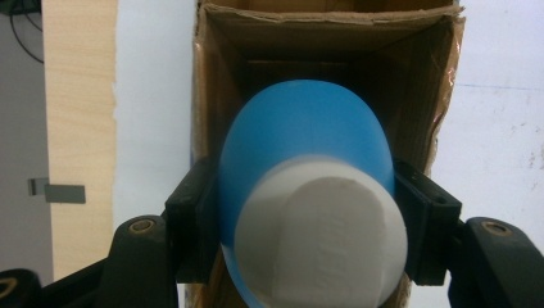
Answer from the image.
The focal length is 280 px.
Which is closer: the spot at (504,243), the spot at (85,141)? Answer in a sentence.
Of the spot at (504,243) and the spot at (85,141), the one in front from the camera's view is the spot at (504,243).
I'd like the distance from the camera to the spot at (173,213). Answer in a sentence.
Along the camera's viewing axis, the spot at (173,213) is 7.2 cm out.
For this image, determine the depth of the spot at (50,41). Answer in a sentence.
From the lens, the spot at (50,41) is about 28.9 cm away.
